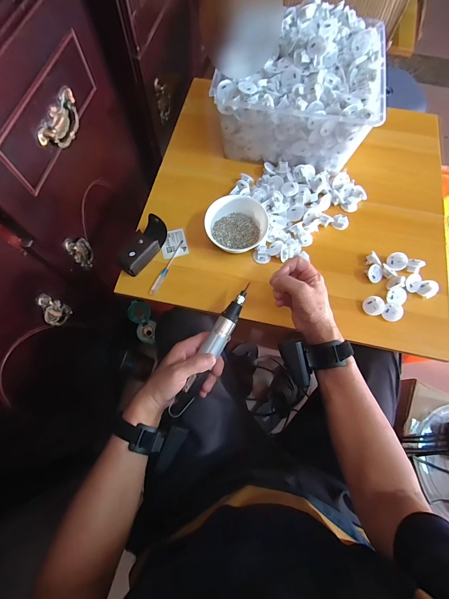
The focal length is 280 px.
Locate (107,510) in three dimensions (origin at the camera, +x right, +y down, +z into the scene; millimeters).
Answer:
(-142, 256, 344)

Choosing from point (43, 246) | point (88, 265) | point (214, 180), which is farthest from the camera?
point (214, 180)

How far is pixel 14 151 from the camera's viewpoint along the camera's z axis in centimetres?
31.7

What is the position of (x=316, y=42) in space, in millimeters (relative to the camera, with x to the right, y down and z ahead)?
(158, -443, 492)

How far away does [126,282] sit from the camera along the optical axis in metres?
0.523

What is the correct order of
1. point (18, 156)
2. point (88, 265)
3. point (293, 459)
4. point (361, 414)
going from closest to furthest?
point (18, 156), point (361, 414), point (293, 459), point (88, 265)

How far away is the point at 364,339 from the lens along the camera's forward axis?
0.507m

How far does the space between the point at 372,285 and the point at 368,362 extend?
13.8 cm

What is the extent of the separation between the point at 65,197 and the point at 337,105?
48.0 cm

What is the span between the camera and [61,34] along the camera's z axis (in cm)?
34.2

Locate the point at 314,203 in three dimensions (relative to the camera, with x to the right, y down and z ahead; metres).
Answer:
(0.180, -0.191, 0.568)

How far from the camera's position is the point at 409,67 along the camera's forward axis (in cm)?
154.5

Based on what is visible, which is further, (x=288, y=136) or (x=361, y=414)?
(x=288, y=136)

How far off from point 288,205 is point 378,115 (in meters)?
0.199

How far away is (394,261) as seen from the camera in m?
0.530

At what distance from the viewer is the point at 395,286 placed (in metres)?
0.509

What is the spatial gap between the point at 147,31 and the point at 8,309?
0.489m

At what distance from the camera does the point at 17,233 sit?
368 mm

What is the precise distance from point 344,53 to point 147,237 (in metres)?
0.498

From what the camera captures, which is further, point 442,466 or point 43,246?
point 442,466

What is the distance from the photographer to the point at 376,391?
19.52 inches

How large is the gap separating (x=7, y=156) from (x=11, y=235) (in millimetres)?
106

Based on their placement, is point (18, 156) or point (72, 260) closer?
point (18, 156)
